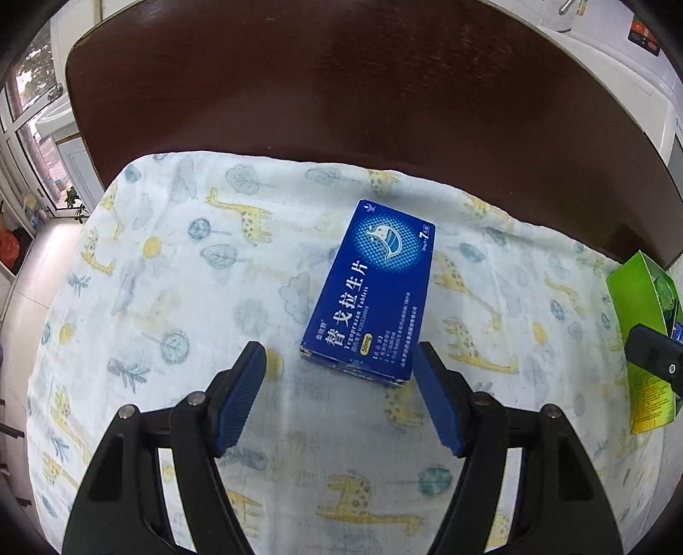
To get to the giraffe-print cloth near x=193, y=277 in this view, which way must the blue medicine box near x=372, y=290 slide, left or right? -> Left
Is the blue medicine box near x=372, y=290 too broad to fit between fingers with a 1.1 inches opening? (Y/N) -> Y
